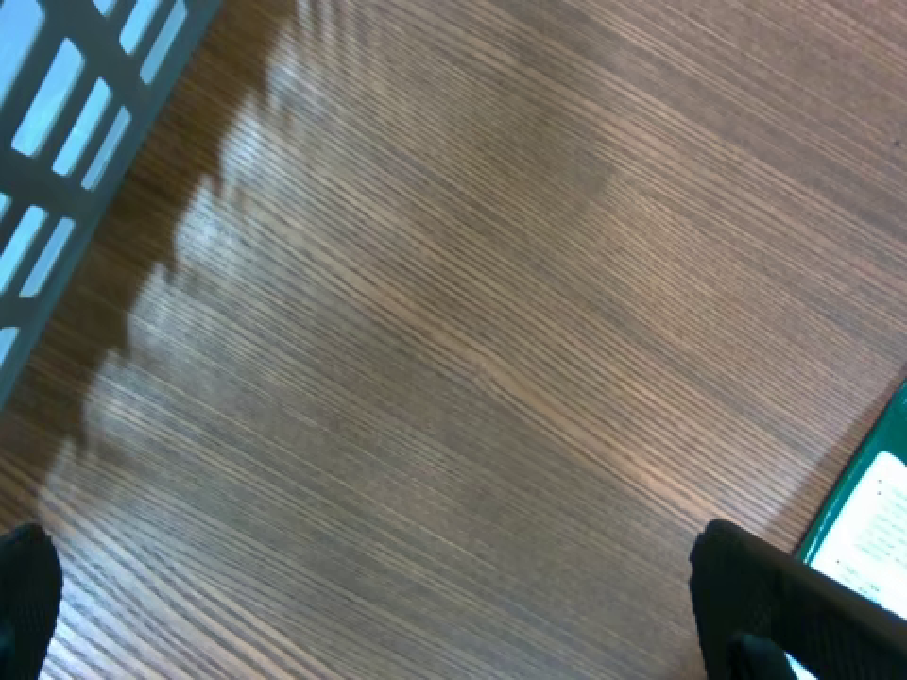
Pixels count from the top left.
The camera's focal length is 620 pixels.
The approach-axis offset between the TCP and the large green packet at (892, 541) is 0.113 m.
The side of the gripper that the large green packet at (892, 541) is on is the right.
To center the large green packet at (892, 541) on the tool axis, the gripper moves 0.207 m right and 0.107 m down.
